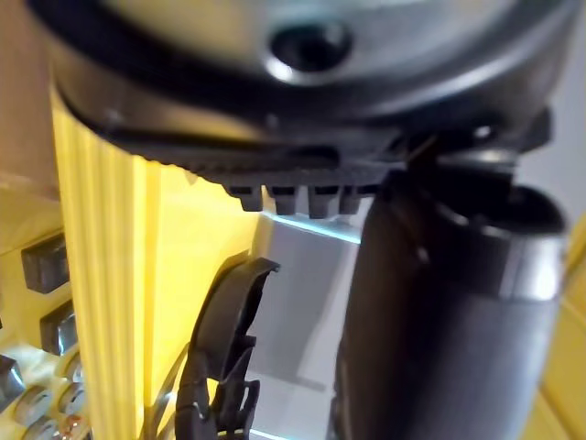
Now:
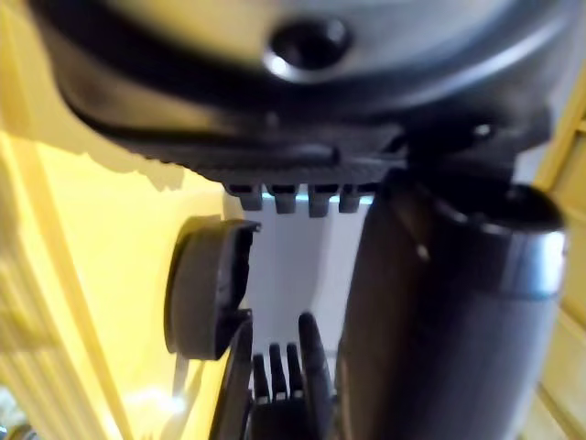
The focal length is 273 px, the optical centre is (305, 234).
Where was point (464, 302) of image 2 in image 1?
on the gripper
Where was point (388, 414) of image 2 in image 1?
on the gripper
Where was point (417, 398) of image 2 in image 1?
on the gripper
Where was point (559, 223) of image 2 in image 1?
on the gripper
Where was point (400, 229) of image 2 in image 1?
on the gripper
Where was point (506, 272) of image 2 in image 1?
on the gripper
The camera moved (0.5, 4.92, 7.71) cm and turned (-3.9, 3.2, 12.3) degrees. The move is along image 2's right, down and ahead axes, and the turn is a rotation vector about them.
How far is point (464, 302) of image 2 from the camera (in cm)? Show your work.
Same point in image 1: it moves with the camera, so can't triangulate
Depth ≈ 4.2 cm
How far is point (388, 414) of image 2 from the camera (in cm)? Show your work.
Same point in image 1: it moves with the camera, so can't triangulate
Depth ≈ 5.5 cm
